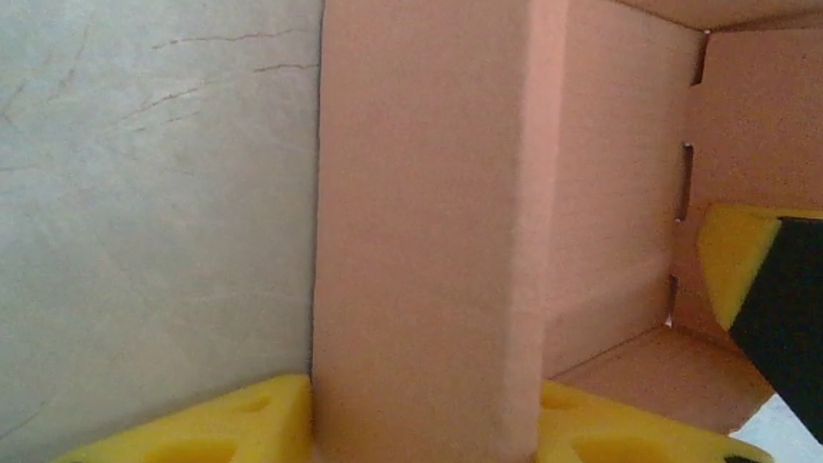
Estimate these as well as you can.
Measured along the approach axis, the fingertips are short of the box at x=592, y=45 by 7.0 centimetres.
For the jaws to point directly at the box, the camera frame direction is up.
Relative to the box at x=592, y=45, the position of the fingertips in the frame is lower.
